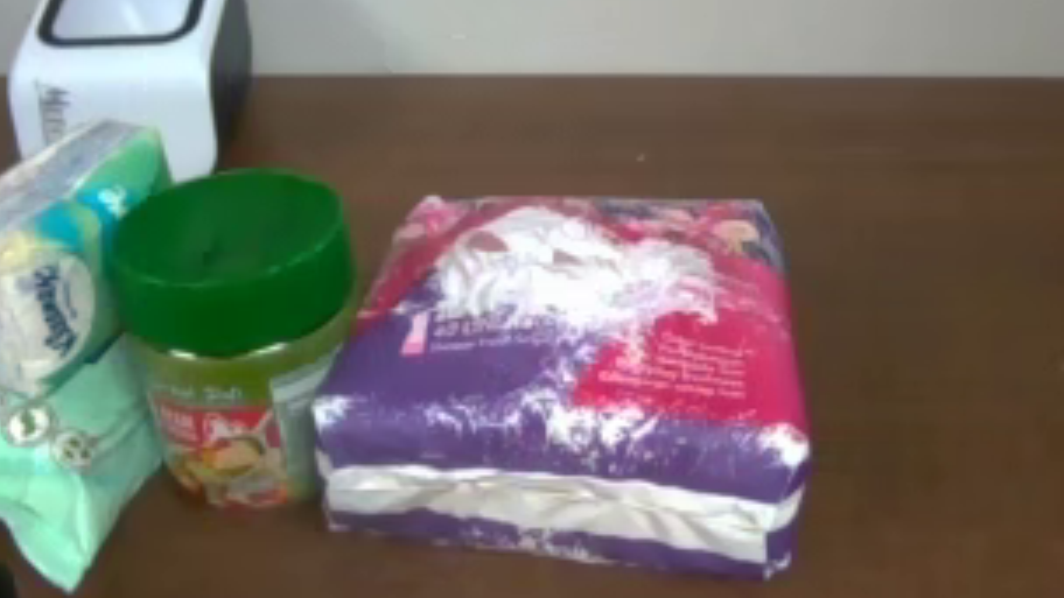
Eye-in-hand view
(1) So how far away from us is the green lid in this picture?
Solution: 12 inches
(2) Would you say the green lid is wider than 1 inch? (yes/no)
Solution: Yes
